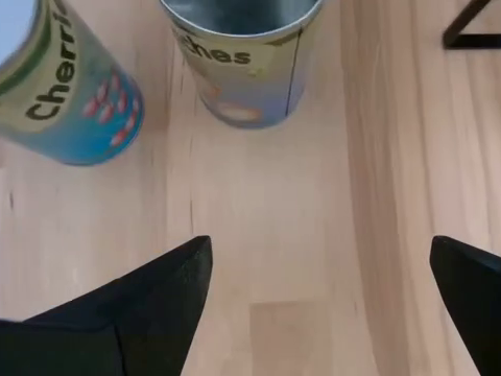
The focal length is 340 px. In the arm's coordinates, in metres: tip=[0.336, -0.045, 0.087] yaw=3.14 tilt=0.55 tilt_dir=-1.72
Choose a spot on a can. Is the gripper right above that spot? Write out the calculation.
Can: at (52, 95)
Going straight down, the gripper lands at: (299, 250)
Gap right in the picture ~ -0.102 m
Gap up in the picture ~ 0.057 m
Picture right, in the arm's axes = (cos(yaw), sin(yaw)) = (cos(3.14), sin(3.14)) = (-1.000, 0.002)
Picture up, in the arm's axes = (-sin(yaw), cos(yaw)) = (-0.002, -1.000)
Move = gap right * picture right + gap up * picture up = -0.102 * (-1.000, 0.002) + 0.057 * (-0.002, -1.000) = (0.102, -0.057) m
Target = tip + move = (0.336, -0.045) + (0.102, -0.057) = (0.438, -0.102) m
Length of the move = sqrt(0.102**2 + (-0.057)**2) = 0.117 m
Lined up (within 0.02 m)? 0.117 >= 0.02, so no
